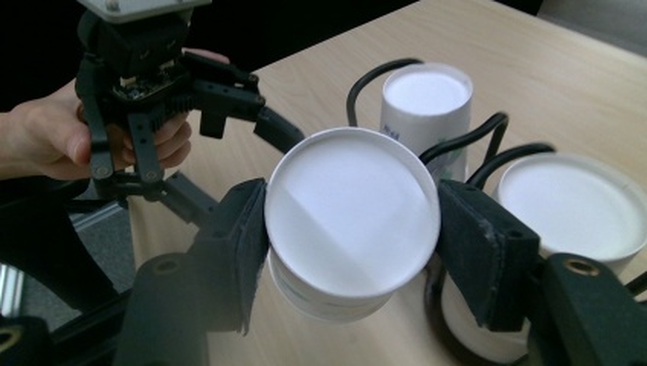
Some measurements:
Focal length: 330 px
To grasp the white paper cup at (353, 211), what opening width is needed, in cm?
4.6
